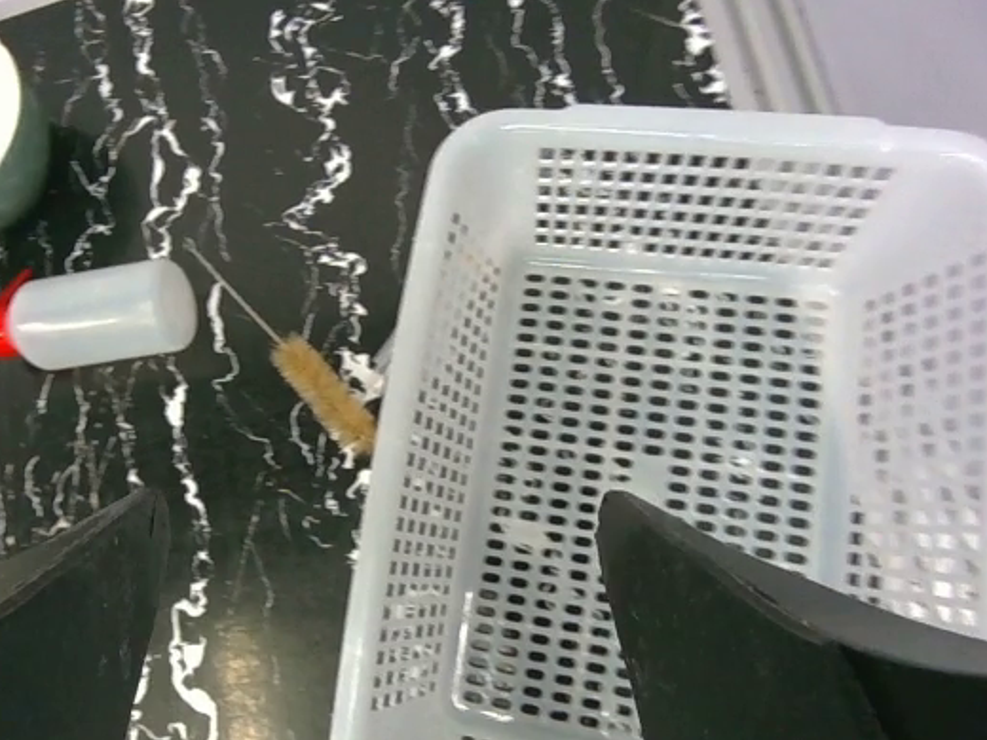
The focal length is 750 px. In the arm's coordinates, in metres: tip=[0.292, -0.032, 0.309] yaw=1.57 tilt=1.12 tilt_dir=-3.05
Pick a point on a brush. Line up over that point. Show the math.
Brush: at (340, 412)
Spot straight below the gripper: (482, 561)
Offset right in the image ≈ -0.080 m
Offset up in the image ≈ 0.087 m
Image right, in the arm's axes = (cos(yaw), sin(yaw)) = (cos(1.57), sin(1.57)) = (0.001, 1.000)
Image up, in the arm's axes = (-sin(yaw), cos(yaw)) = (-1.000, 0.001)
Move = offset right × image right + offset up × image up = -0.080 × (0.001, 1.000) + 0.087 × (-1.000, 0.001) = (-0.087, -0.080) m
Target = tip + move = (0.292, -0.032) + (-0.087, -0.080) = (0.205, -0.112) m
Distance to move = √((-0.087)² + (-0.080)²) = 0.118 m
Already lined up (within 0.02 m)? 0.118 ≥ 0.02, so no
